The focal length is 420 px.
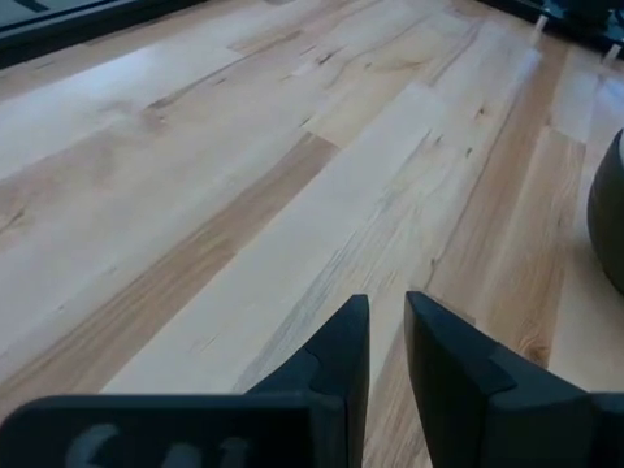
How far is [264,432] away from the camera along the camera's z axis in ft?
0.116

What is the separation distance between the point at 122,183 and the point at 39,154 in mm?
54

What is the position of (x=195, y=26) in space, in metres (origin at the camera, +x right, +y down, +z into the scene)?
(-0.108, -0.194, 0.404)

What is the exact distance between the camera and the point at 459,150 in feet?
1.115

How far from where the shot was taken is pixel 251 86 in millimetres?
351

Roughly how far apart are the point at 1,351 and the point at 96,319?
36 mm

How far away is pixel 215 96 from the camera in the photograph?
333 millimetres

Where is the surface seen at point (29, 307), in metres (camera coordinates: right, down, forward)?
(-0.127, 0.033, 0.199)

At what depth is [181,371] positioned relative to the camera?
18.9 cm

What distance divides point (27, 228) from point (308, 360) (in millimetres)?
217

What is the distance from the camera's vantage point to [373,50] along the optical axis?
0.438m

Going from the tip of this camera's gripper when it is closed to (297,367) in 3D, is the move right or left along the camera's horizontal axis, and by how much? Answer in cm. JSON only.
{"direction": "left", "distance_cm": 2.1}

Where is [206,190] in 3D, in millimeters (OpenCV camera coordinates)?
(-64, -27, 264)

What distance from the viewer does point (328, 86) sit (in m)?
0.372

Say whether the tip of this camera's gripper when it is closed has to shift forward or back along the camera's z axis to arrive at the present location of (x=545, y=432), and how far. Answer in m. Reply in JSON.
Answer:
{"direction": "back", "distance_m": 0.065}

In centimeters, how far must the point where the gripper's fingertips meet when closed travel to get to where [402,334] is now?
11.7

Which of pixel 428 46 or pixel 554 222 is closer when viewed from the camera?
pixel 554 222

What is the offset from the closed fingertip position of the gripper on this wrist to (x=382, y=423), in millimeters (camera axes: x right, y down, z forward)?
(13, 65, 77)

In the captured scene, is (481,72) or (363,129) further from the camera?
(481,72)

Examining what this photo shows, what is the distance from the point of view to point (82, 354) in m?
0.188

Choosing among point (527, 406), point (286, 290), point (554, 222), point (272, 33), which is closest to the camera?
point (527, 406)

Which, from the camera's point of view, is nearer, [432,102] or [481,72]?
[432,102]

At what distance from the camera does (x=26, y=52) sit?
0.325 metres

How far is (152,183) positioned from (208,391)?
0.135m

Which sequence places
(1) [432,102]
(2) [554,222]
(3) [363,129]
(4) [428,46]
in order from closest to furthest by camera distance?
(2) [554,222] → (3) [363,129] → (1) [432,102] → (4) [428,46]

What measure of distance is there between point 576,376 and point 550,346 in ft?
0.064
